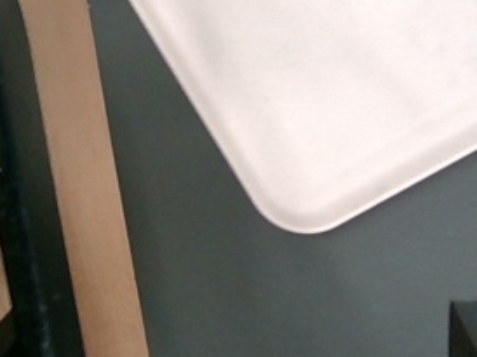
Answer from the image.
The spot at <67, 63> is 7.2 inches above the work surface.
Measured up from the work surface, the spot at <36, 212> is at 10.8 inches.
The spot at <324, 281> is 0.0 inches above the work surface.
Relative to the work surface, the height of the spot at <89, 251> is 7.9 inches.
